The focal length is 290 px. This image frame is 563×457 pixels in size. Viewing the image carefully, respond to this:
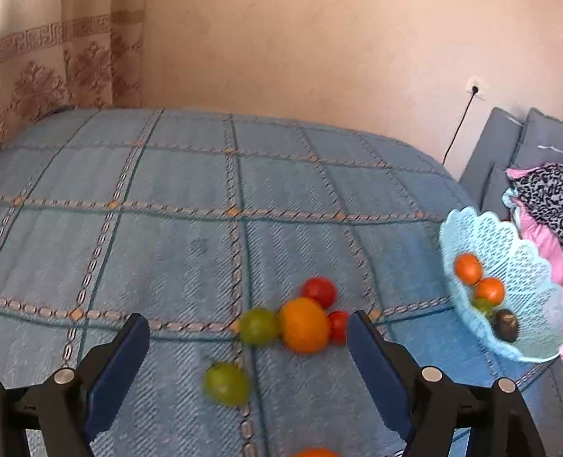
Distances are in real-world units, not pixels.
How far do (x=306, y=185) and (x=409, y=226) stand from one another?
14.5 centimetres

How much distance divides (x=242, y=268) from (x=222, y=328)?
0.062 m

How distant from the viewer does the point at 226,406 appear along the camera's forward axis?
0.164 m

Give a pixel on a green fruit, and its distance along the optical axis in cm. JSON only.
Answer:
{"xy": [259, 327], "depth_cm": 19.3}

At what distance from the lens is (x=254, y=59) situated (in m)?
0.974

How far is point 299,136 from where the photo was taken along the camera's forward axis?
1.591 ft

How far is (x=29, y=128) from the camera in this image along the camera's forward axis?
13.12 inches

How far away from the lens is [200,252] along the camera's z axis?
0.833ft

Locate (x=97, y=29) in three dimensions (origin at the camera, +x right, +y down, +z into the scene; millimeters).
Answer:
(-426, -496, 478)

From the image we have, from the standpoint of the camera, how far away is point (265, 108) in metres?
1.117

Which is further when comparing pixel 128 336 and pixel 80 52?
pixel 80 52

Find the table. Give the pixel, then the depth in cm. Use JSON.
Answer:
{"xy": [155, 232], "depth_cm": 25.4}

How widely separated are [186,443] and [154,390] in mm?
42

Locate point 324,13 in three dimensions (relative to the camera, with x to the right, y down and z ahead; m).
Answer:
(0.189, -0.809, 0.874)

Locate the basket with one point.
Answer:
(530, 303)

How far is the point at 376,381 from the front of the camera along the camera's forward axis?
0.081m

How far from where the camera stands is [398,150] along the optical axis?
1.769 feet

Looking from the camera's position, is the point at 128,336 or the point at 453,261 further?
the point at 453,261

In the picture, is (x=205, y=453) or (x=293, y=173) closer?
(x=205, y=453)

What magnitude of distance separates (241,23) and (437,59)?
864 millimetres
